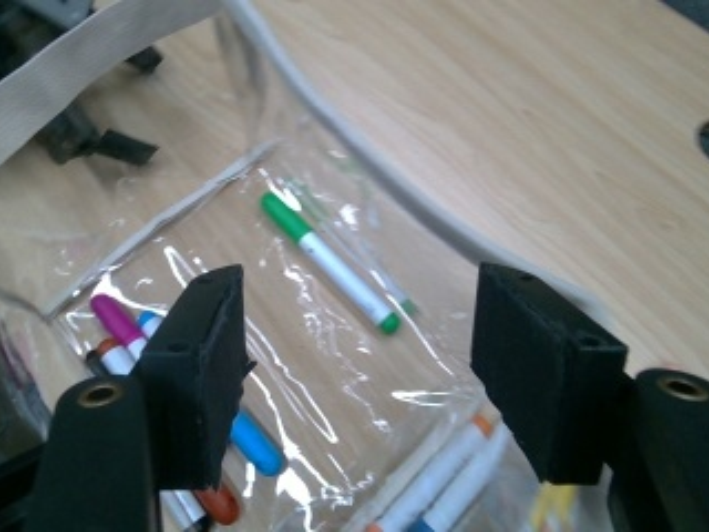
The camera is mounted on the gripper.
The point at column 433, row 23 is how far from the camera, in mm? 434 mm.
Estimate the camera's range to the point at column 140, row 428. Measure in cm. 5.8 cm.
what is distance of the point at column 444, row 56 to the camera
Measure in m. 0.419 m.
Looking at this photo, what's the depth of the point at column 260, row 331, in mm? 322 mm.
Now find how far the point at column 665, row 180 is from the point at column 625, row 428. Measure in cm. 37.5 cm.
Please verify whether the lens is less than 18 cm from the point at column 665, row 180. No.
